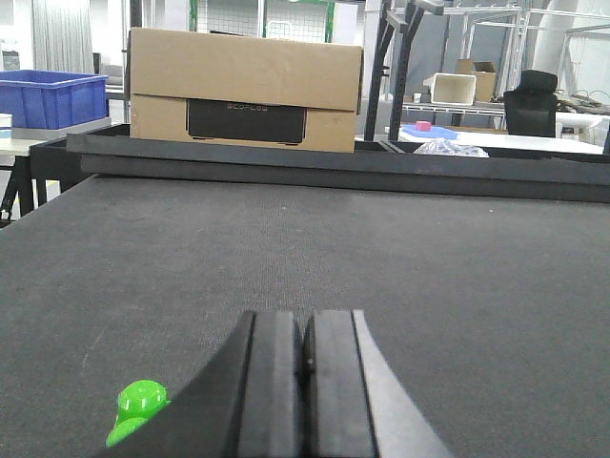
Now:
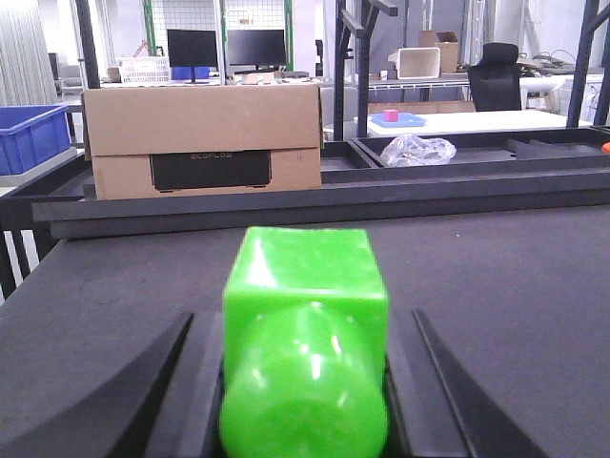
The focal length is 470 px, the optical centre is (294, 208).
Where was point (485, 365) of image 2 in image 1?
[519, 304]
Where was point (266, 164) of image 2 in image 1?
[300, 122]
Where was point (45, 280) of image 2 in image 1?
[71, 200]
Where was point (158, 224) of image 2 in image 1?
[187, 170]
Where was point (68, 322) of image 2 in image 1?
[90, 229]
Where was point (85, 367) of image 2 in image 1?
[104, 261]
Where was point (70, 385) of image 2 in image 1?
[87, 271]
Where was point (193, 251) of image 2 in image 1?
[220, 195]
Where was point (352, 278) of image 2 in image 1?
moved
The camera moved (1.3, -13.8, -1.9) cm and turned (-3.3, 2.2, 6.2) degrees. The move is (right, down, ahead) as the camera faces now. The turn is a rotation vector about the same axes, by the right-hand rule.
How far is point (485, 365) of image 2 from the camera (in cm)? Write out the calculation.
Match in image 1: (519, 304)
Lens distortion: small
Corrected for the turn = (519, 304) rotated by (3.3, -2.2, -6.2) degrees = (503, 252)
Parallax in y = 252 - 365 = -113 px
Pixels from centre = 252 - 208 = 44 px
Depth = (focal length · move down - pixels from centre · move ahead) / parallax = (470 · (-13.8) - 44 · (-1.9)) / (-113) = (-6486 - (-83.6)) / (-113) = -6402.4 / (-113) = 56.7 cm
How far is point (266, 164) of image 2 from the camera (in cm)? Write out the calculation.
Match in image 1: (300, 122)
Lens distortion: small
Corrected for the turn = (300, 122) rotated by (3.3, -2.2, -6.2) degrees = (271, 95)
Parallax in y = 95 - 164 = -69 px
Pixels from centre = 95 - 208 = -113 px
Depth = (focal length · move down - pixels from centre · move ahead) / parallax = (470 · (-13.8) - (-113) · (-1.9)) / (-69) = (-6486 - 214.7) / (-69) = -6700.7 / (-69) = 97.1 cm
